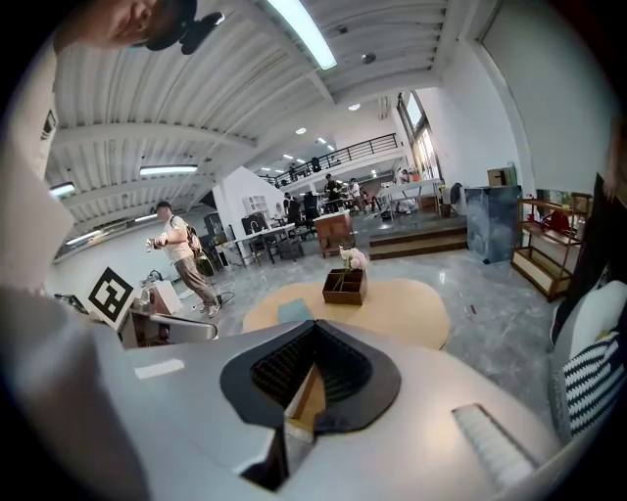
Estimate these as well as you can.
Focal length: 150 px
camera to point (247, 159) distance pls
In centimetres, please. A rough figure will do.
About 284 centimetres.
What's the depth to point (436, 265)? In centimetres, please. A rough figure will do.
About 138 centimetres.
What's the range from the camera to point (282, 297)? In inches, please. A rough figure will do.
About 34 inches.
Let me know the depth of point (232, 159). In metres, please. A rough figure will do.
About 2.90 metres.
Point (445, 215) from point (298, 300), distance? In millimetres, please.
About 2825 millimetres.
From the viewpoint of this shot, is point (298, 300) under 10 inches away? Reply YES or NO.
NO.
